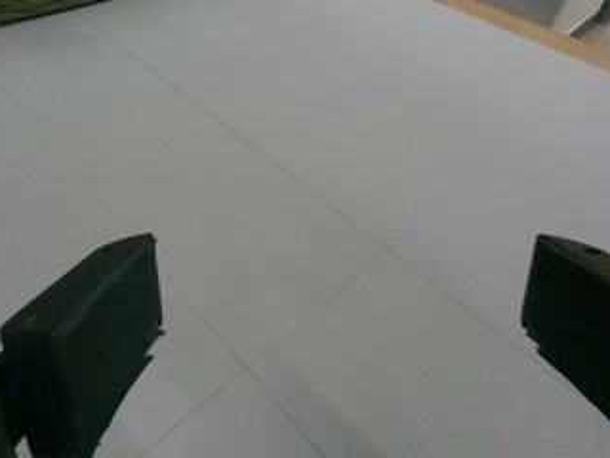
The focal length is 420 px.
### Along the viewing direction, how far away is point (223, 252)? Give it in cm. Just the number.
20.7

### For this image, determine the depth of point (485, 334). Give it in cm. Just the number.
18.7

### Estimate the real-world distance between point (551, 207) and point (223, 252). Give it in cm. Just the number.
19.1

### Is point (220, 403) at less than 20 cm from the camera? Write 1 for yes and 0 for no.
1

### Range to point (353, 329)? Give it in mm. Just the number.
184

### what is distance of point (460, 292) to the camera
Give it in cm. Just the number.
20.1

